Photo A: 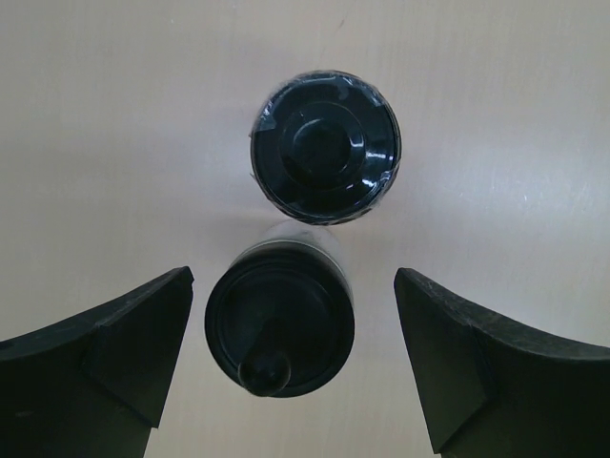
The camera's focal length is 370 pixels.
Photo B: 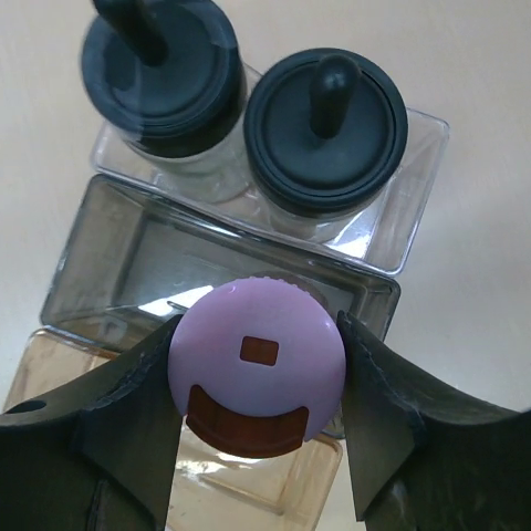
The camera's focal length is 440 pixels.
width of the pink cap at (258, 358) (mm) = 47
